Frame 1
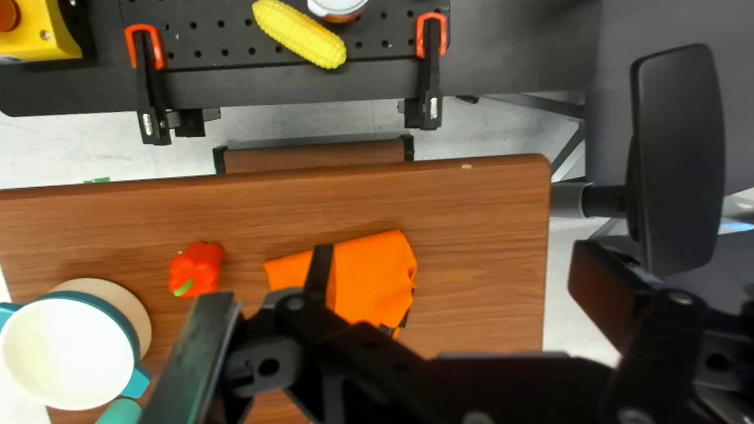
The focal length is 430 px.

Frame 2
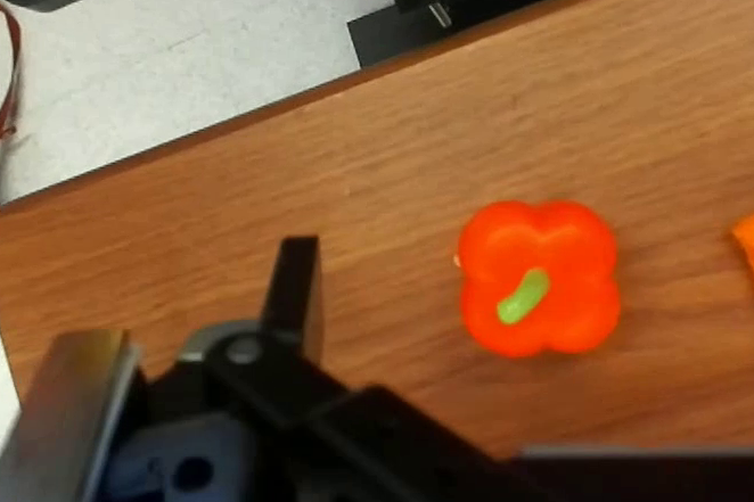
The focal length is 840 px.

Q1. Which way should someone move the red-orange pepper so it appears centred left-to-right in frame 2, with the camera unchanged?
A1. Left

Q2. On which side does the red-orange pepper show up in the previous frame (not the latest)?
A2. Left

